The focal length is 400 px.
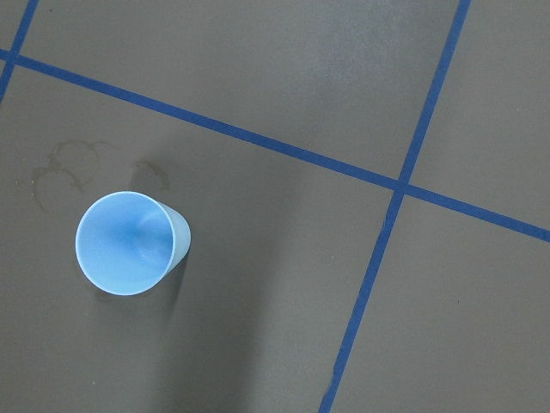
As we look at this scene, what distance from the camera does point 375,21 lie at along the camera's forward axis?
37.3cm

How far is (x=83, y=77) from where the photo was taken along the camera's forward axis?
0.39m

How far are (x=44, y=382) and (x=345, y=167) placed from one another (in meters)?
0.35

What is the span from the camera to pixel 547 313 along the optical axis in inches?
14.09

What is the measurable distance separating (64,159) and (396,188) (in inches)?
12.53

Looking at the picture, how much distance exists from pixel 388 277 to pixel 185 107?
249mm

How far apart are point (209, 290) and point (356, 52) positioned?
26.3 cm

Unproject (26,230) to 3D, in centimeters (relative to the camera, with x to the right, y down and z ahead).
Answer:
(-24.2, 2.4, 38.4)

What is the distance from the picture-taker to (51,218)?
1.257 feet

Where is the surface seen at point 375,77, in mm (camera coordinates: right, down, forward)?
(94, -120, 371)

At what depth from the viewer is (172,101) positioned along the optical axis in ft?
1.25

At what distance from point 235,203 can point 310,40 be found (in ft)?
0.56

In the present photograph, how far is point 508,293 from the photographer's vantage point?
360 mm

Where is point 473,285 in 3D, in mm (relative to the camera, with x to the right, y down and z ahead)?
(182, 73, 362)

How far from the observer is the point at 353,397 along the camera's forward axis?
36.4cm

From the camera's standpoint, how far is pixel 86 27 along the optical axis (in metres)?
0.39

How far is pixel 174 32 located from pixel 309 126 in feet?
0.52

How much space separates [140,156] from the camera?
0.38m
